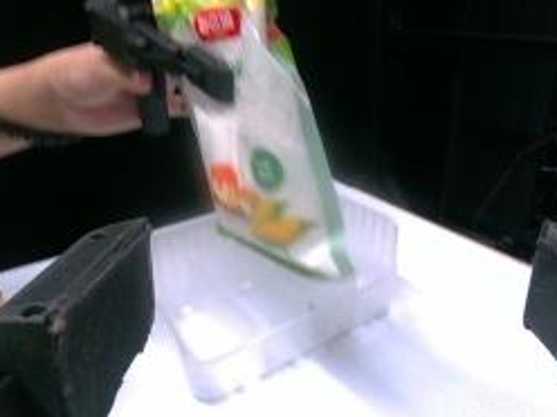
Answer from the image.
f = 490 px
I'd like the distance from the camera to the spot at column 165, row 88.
15.5 inches
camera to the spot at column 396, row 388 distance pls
15.3 inches
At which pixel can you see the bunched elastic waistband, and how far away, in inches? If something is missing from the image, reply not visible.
not visible
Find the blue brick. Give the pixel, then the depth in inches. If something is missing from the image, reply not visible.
not visible
